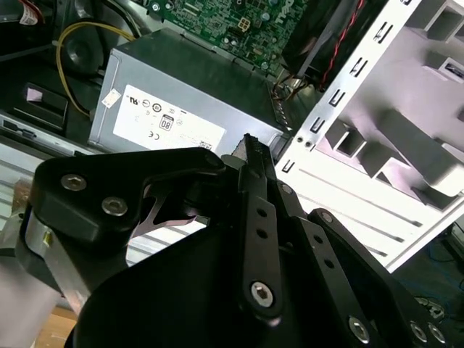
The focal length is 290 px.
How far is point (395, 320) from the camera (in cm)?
7.9
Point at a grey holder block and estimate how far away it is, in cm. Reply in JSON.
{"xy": [442, 170], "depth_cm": 24.7}
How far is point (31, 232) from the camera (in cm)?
7.8
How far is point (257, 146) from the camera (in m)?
0.153
